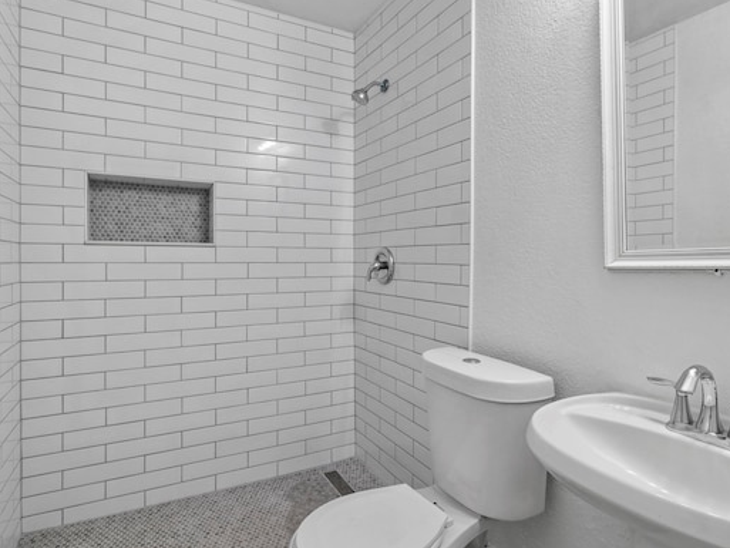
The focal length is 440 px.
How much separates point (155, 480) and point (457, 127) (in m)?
2.05

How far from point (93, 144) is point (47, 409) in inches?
44.9

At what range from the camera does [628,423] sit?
3.18 feet

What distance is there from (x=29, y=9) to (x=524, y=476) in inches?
99.5

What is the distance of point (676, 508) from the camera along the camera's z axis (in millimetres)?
672

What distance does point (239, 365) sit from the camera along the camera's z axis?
2207 millimetres

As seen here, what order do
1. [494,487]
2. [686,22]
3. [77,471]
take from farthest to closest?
1. [77,471]
2. [494,487]
3. [686,22]

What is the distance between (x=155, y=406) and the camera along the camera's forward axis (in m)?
2.05

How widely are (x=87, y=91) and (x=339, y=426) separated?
201cm

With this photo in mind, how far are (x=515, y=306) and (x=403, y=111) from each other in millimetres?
1076

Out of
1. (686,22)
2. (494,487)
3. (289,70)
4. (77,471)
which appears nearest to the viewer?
(686,22)

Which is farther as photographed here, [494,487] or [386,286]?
[386,286]

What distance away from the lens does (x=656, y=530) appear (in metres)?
0.70

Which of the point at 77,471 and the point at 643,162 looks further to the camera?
the point at 77,471

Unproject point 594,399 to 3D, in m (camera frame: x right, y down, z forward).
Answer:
(0.59, 0.32, 1.11)

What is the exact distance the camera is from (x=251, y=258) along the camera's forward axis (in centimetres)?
222

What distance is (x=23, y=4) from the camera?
5.90 ft

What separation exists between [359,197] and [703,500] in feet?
6.33

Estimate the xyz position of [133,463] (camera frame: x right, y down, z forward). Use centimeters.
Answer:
(-105, 86, 201)

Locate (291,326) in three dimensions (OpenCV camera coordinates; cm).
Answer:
(-39, 28, 232)

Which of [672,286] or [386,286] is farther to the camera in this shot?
[386,286]

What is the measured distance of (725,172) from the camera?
0.94 meters

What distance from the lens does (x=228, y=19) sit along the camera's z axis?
84.6 inches
